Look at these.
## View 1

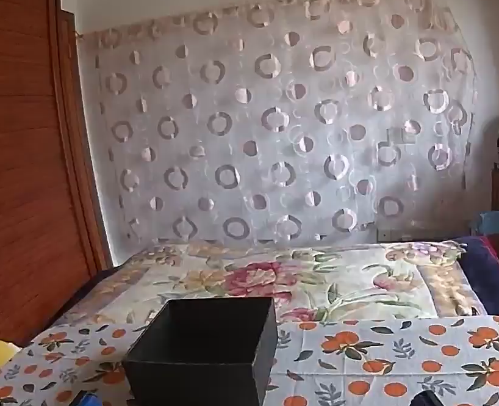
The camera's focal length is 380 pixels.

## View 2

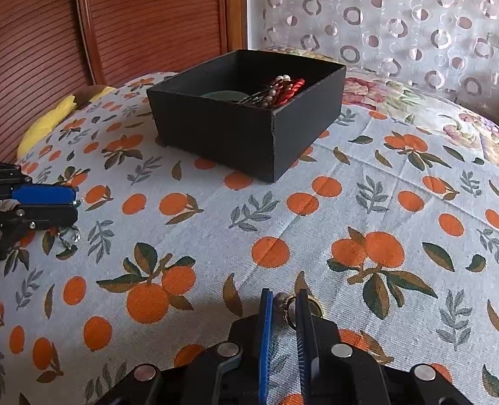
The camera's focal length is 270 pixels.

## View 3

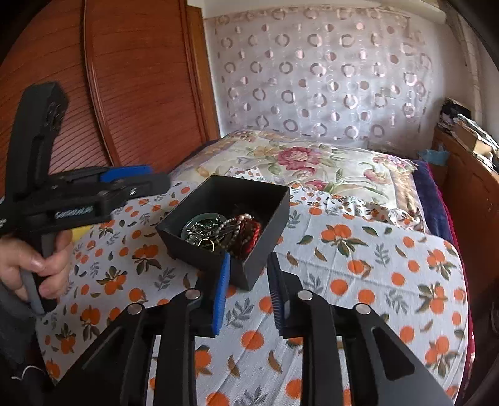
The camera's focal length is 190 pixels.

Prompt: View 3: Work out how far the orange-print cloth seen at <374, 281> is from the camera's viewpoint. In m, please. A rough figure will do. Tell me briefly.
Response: Maybe 0.2m.

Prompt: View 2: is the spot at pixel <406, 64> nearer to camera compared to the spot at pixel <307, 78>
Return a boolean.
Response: False

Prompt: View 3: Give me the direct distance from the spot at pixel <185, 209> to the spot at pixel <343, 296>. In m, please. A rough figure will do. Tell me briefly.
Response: Somewhere around 0.2m.

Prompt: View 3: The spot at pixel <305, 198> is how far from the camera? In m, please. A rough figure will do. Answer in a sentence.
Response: Its depth is about 0.8m.

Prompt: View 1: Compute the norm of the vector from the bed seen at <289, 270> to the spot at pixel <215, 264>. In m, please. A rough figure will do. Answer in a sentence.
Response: The distance is about 0.3m.

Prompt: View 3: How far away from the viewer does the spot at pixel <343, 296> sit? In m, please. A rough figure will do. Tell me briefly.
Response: Maybe 0.2m.

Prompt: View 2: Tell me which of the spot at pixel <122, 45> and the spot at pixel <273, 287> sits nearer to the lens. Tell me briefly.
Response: Should be the spot at pixel <273, 287>.

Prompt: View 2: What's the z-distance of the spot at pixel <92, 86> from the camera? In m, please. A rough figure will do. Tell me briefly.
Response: Close to 0.5m.

